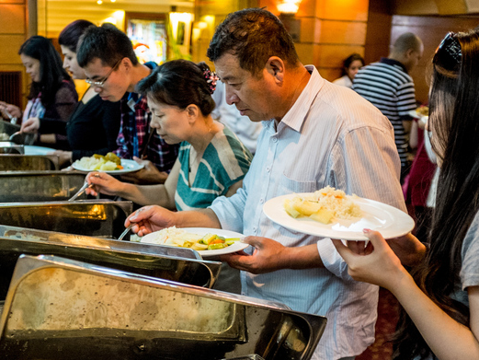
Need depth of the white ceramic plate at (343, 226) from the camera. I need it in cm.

139.7 cm

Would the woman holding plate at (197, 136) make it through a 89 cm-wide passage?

yes

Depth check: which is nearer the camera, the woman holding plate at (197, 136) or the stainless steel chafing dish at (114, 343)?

the stainless steel chafing dish

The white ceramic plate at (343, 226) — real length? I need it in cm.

27.2 cm

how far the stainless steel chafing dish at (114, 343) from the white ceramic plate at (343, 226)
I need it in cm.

45.7 cm

